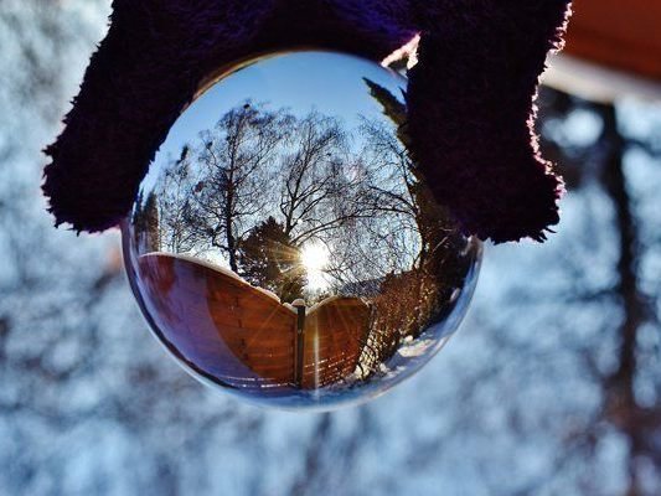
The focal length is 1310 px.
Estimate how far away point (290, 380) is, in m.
0.299
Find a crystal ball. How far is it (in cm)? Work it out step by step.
Location: (298, 237)
Opposite edges: (246, 63), (345, 403)
Apparent size = sqrt((345 - 246)^2 + (403 - 63)^2) = 354 px
Real size: about 7.9 cm
Depth = focal length * real size / apparent size = 1310 * 7.9 / 354 = 29.2 cm
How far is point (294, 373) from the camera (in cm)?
29.8
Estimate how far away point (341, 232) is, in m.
0.288
